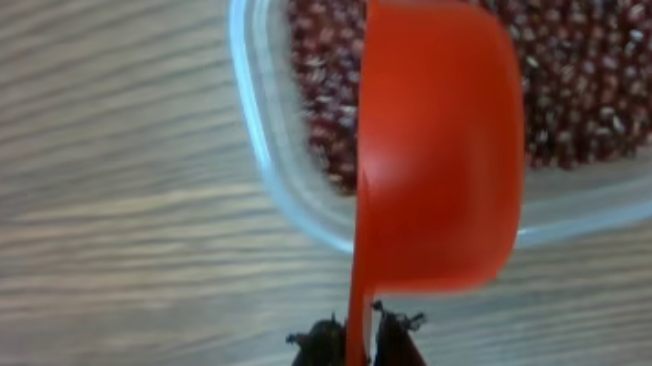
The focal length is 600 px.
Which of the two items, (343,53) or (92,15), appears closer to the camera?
(343,53)

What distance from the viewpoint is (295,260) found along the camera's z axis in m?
0.278

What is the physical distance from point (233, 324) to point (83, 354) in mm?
79

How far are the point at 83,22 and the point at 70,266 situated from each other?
11.5 centimetres

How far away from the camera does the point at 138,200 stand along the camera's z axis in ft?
0.928

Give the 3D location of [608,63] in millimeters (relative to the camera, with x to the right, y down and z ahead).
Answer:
(101, -43, 201)

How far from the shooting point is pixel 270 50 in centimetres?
19.4

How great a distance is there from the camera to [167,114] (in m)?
0.270

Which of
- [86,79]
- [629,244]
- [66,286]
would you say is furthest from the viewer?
[66,286]

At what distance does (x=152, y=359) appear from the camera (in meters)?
0.302

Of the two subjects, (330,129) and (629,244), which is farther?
(629,244)

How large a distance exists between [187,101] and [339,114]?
0.280 feet

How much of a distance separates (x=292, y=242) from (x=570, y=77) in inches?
5.52

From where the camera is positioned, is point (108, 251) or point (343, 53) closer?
point (343, 53)

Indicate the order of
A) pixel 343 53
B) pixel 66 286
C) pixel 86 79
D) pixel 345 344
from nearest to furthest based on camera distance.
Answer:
pixel 345 344 < pixel 343 53 < pixel 86 79 < pixel 66 286

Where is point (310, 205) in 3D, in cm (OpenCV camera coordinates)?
(-0.5, 0.7, 19.7)

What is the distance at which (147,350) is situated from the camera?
302mm

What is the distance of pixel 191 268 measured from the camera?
0.941 ft

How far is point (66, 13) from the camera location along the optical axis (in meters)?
0.266

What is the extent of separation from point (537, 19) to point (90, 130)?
199 millimetres

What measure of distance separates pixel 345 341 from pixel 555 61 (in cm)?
16.2

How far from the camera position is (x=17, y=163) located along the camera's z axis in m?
0.287

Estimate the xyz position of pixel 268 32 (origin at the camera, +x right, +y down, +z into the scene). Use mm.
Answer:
(-18, -49, 191)
